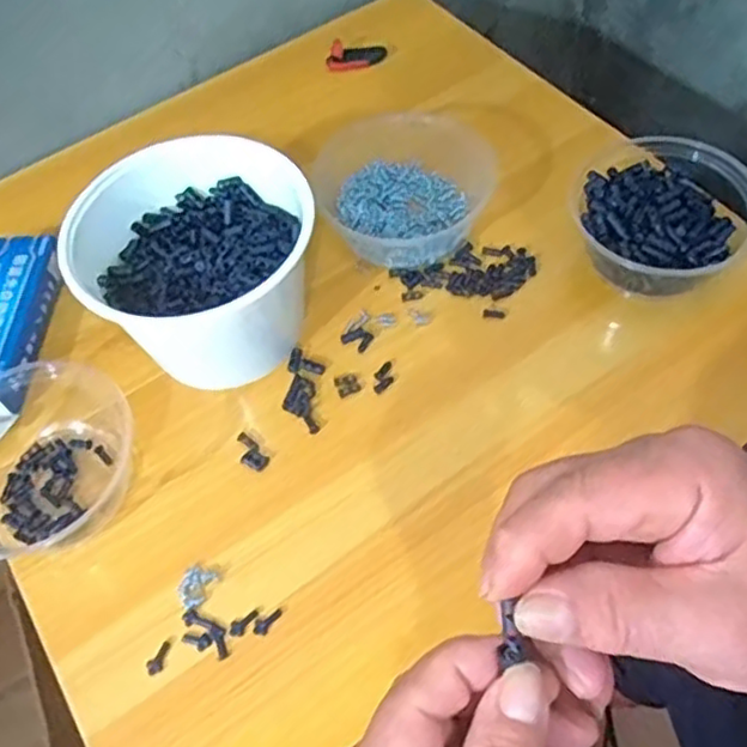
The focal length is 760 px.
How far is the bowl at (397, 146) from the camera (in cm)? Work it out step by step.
Edge pixels: (309, 178), (497, 178)
Real size parallel to the image plane: about 15.2 cm
Apparent size = 497 - 309 = 188 px
Distance from the camera = focal length * real size / apparent size = 760 * 15.2 / 188 = 61.4 cm
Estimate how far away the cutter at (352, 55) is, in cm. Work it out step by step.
Edge pixels: (330, 49), (386, 58)
Real size parallel to the image plane: about 5.4 cm
Apparent size = sqrt((386 - 330)^2 + (58 - 49)^2) = 57 px
Distance from the camera = focal length * real size / apparent size = 760 * 5.4 / 57 = 72.0 cm
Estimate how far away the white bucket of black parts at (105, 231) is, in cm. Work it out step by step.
Edge pixels: (56, 246), (309, 246)
Real size parallel to the image plane: about 18.2 cm
Apparent size = 309 - 56 = 253 px
Distance from the camera = focal length * real size / apparent size = 760 * 18.2 / 253 = 54.7 cm
